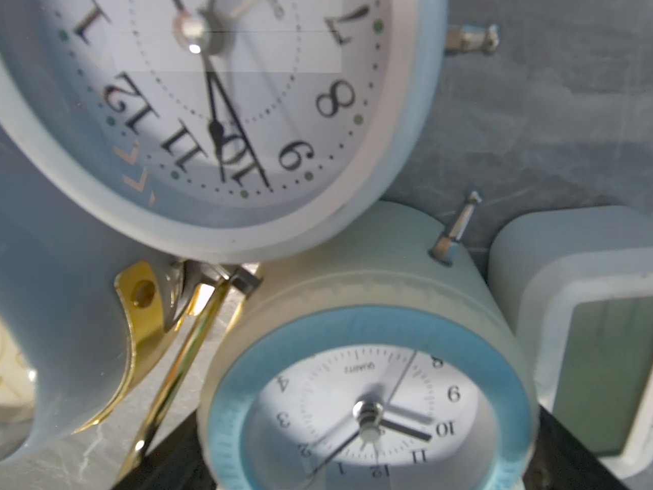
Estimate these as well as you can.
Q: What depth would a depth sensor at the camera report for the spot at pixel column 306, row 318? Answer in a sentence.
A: The distance between the lens and the spot at pixel column 306, row 318 is 7.1 cm.
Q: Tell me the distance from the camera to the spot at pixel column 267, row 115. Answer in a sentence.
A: The spot at pixel column 267, row 115 has a depth from the camera of 6.8 cm.
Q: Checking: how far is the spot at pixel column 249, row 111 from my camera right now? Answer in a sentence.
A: Relative to the camera, the spot at pixel column 249, row 111 sits at a depth of 6.8 cm.
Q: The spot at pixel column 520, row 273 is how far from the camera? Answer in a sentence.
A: The spot at pixel column 520, row 273 lies at roughly 9.1 cm from the camera.
